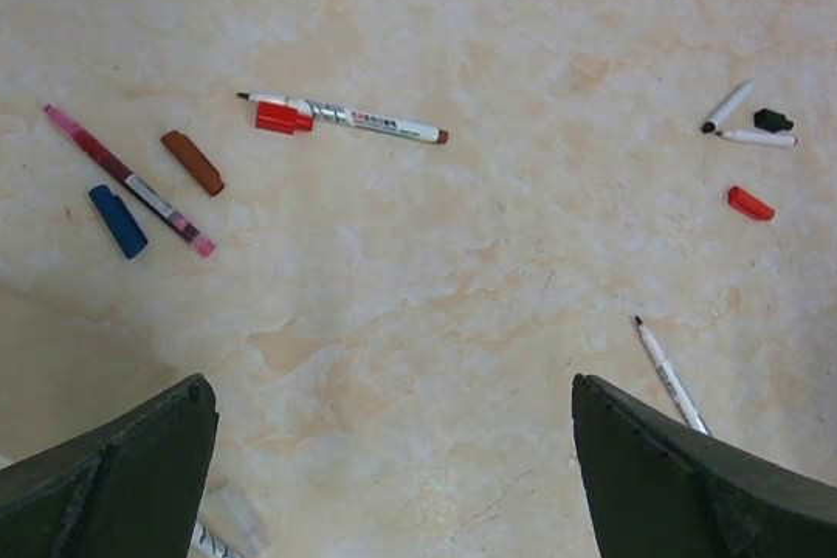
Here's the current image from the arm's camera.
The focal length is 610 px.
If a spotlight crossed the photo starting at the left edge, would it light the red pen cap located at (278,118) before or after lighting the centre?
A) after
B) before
B
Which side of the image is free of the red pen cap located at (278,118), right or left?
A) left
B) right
B
